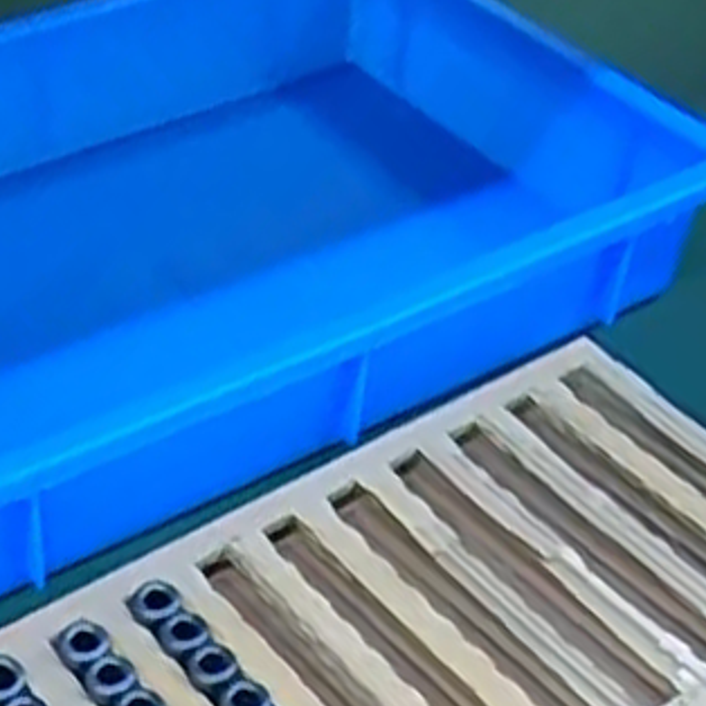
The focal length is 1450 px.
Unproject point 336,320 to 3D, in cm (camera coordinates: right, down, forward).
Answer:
(-0.8, -1.4, 64.0)

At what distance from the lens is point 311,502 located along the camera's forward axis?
1.802 ft

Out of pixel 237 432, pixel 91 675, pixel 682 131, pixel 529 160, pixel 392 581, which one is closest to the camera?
pixel 91 675

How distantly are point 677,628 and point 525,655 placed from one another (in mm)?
57

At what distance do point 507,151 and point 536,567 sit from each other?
0.268m

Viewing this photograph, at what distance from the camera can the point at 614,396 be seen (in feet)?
2.003

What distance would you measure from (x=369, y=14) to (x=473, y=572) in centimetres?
36.4

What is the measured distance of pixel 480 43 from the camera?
0.741 m

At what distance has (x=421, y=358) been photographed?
25.57 inches

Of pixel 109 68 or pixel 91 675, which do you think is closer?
pixel 91 675

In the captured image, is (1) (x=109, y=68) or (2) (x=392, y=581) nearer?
(2) (x=392, y=581)

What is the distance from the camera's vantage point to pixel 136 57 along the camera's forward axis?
2.446 feet

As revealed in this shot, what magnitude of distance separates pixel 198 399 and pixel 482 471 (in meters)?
0.124

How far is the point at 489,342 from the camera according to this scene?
656 mm

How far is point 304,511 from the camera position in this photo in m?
0.547

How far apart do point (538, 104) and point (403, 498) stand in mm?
250

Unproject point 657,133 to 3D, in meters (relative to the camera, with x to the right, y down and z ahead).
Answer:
(0.134, -0.096, 0.671)

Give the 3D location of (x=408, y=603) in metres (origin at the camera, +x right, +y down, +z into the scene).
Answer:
(0.020, 0.090, 0.520)

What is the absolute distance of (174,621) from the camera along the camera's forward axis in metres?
0.495

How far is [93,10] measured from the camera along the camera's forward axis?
2.395 feet

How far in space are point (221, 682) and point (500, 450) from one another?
0.530 feet

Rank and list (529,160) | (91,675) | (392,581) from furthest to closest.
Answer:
(529,160) > (392,581) > (91,675)

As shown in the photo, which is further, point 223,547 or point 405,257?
point 405,257
